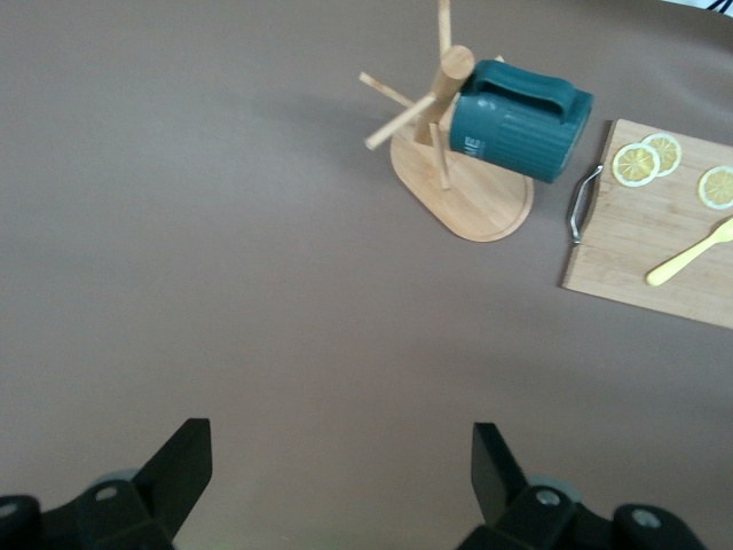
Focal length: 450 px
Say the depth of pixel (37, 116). 0.620 m.
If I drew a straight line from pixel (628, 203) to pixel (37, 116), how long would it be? 0.833 m.
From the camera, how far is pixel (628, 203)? 0.606 m.
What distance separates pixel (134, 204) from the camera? 0.634 m.
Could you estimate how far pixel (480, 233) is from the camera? 0.621 m.
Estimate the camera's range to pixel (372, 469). 0.681 m.
